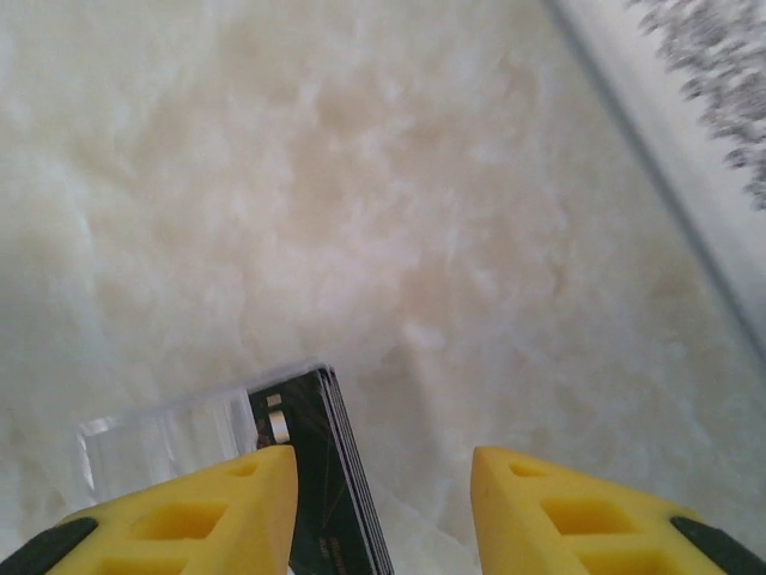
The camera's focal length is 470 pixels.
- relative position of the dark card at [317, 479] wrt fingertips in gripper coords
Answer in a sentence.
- I can touch the dark card at [317, 479] with my fingertips by moving 2.7 centimetres left, 8.0 centimetres down and 7.1 centimetres forward.
